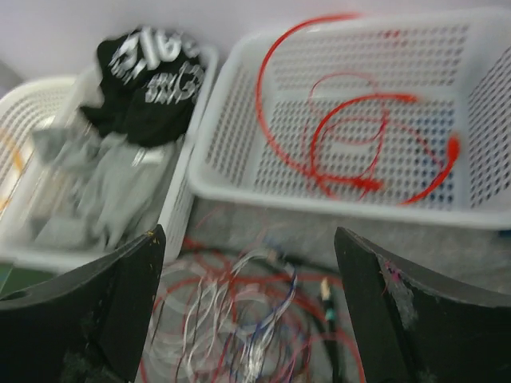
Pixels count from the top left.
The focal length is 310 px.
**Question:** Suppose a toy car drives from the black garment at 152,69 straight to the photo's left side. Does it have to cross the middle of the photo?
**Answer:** no

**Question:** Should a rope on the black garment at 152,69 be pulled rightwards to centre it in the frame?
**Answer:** yes

